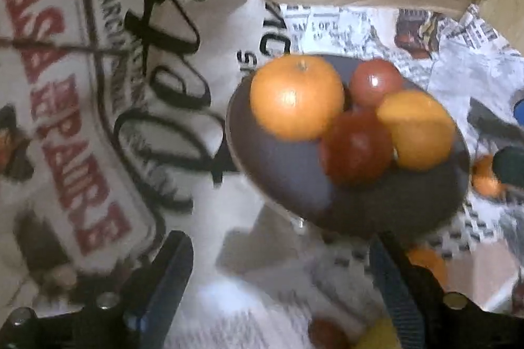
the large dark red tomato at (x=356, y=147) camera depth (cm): 18.7
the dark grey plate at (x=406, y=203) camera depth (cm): 21.3
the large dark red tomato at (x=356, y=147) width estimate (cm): 4.6
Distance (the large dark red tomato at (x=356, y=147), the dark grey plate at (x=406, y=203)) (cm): 6.4
